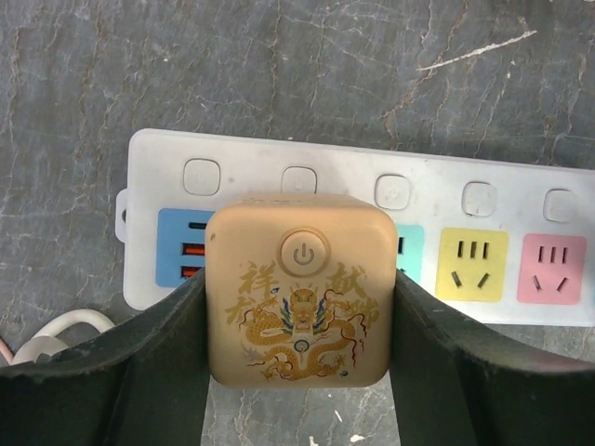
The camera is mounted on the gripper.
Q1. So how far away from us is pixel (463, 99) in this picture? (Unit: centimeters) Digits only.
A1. 21.0

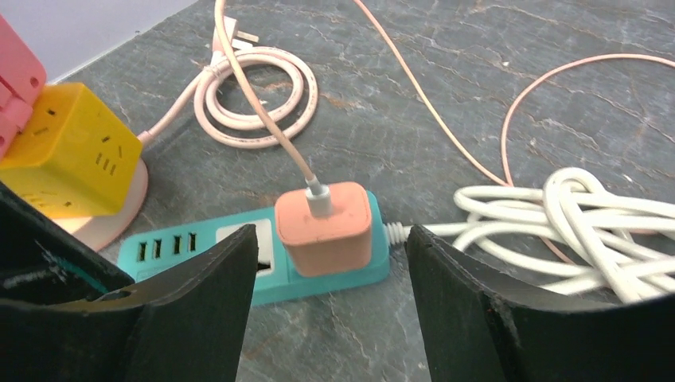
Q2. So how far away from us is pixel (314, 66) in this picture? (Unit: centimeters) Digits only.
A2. 30.6

